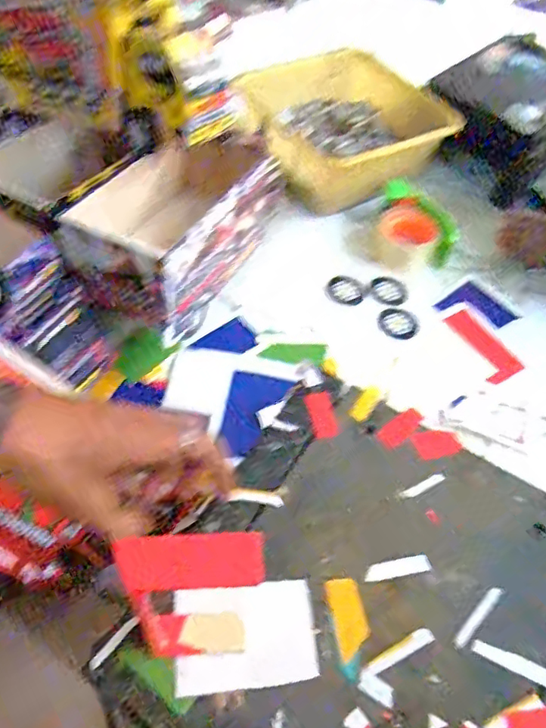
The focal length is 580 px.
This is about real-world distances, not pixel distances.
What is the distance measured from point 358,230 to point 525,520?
54.7 centimetres

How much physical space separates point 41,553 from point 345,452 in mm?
257

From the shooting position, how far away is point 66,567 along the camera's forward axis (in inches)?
18.94

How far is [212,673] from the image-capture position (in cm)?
34.5

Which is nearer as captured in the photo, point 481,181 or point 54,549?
point 54,549

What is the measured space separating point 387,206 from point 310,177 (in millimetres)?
128

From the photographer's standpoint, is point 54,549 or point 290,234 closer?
point 54,549

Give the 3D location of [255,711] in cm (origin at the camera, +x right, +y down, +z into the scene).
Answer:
(-1.0, 20.3, 33.9)

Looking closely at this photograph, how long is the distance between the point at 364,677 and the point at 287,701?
1.91 inches

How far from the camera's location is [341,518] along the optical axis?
0.412 meters

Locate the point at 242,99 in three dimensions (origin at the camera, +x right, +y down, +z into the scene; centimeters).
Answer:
(-4.7, -40.6, 89.1)

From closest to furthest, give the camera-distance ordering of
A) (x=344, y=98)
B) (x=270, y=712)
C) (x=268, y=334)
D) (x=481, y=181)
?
(x=270, y=712)
(x=268, y=334)
(x=481, y=181)
(x=344, y=98)

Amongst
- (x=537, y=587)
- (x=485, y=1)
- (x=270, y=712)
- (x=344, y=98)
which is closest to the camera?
(x=270, y=712)

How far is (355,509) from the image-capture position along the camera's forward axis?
1.364 feet

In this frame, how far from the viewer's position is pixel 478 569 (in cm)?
39.5

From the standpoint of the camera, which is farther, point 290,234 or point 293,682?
point 290,234

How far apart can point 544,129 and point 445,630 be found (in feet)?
2.438

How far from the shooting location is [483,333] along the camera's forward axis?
2.531 ft

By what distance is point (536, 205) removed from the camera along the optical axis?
80.2 centimetres

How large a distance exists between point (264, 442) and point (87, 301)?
28.2 cm

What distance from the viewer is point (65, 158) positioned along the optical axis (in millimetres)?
733

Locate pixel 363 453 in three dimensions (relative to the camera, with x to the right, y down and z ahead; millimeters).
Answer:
(69, 68, 441)

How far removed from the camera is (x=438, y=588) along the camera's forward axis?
0.385 metres
